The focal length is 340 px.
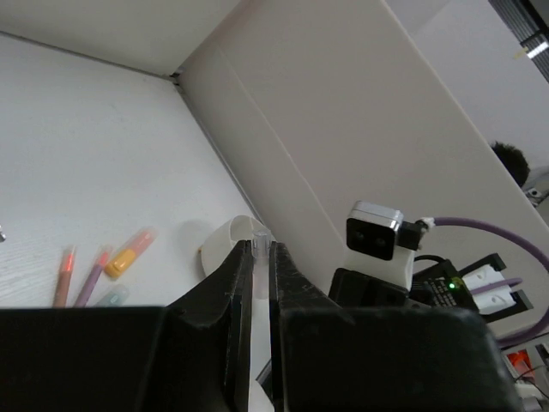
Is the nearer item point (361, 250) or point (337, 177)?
point (361, 250)

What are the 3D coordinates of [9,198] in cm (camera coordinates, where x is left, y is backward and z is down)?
(32.9, -40.8, -1.5)

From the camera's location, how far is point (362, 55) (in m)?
0.77

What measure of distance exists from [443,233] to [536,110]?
138.2cm

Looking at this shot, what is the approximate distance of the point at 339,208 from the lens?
0.86 m

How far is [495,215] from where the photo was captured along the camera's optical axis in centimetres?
72.8

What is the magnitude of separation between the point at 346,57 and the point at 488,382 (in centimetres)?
85.7

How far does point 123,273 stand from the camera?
47.9cm

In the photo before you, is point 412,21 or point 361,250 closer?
point 361,250

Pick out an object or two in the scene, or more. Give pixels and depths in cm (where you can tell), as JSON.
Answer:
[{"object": "pale blue marker", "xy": [112, 297], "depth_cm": 43.6}, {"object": "orange pen", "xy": [63, 276], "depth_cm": 40.5}, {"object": "small clear pen cap", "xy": [256, 256]}, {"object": "purple pen", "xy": [90, 279], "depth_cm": 43.0}, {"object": "orange marker", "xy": [128, 253], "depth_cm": 48.7}]

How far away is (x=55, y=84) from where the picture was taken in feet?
1.85

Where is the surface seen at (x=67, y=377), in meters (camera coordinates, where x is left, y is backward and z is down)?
(0.019, -0.030, 0.015)

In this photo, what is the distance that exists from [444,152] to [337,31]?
0.37m

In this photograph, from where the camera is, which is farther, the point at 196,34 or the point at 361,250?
the point at 196,34

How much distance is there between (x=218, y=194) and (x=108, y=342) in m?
0.77

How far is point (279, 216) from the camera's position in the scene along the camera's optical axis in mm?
924

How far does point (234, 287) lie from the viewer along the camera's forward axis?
0.09m

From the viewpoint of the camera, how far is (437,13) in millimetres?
1705
